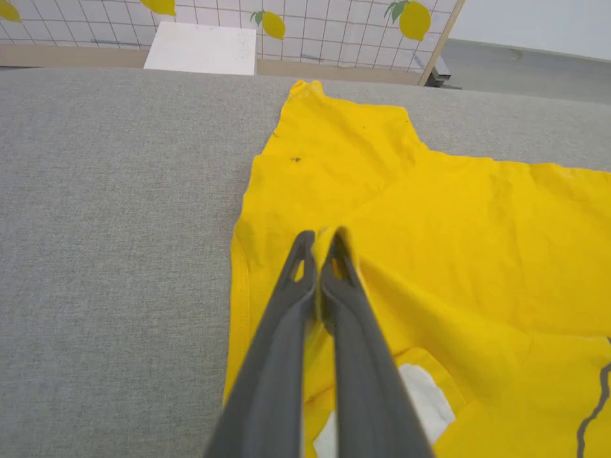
Operator: When you look at this photo, can you tell me which of the two, the spot at (x=347, y=141) or the spot at (x=390, y=56), is positioned farther away from the camera that took it?
Options: the spot at (x=347, y=141) | the spot at (x=390, y=56)
Robot: the spot at (x=390, y=56)
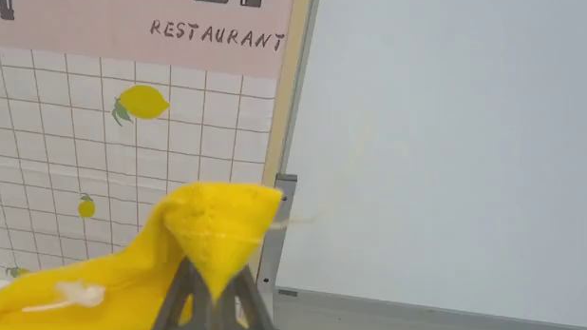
Operator: When you look at this photo, can you tell me which of the two, the spot at (x=323, y=81) or the spot at (x=277, y=106), is positioned farther away from the camera that took it?
Options: the spot at (x=277, y=106) | the spot at (x=323, y=81)
Robot: the spot at (x=323, y=81)
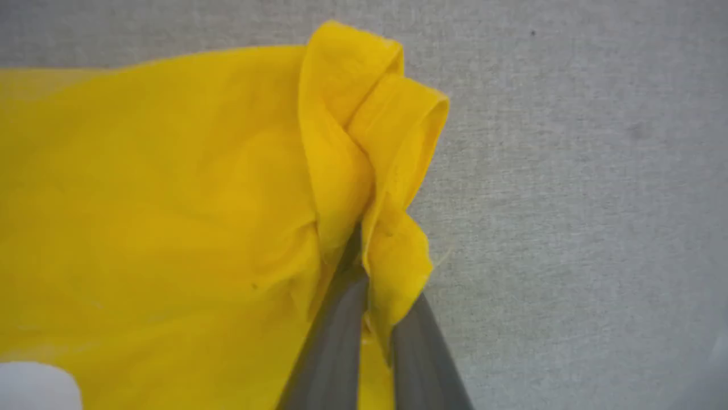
Operator: When you look at this photo, can you tell me which of the two, the spot at (x=292, y=29) or the spot at (x=567, y=255), is positioned farther away from the camera that took it?
Options: the spot at (x=292, y=29) | the spot at (x=567, y=255)
Robot: the spot at (x=567, y=255)
